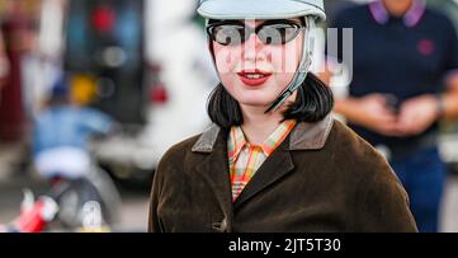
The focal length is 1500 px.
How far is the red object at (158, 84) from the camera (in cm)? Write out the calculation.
Endpoints: (157, 64), (158, 104)
True span ≈ 32.5 cm
Span in the image = sqrt((158 - 157)^2 + (104 - 64)^2) = 40 px
Distance from the camera = focal length * true span / span in the image = 1500 * 32.5 / 40 = 1218.8 cm
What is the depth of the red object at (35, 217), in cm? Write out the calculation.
Endpoints: (17, 231), (56, 204)
True span ≈ 13.2 cm
Span in the image = sqrt((56 - 17)^2 + (231 - 204)^2) = 47 px
Distance from the camera = focal length * true span / span in the image = 1500 * 13.2 / 47 = 421.3 cm
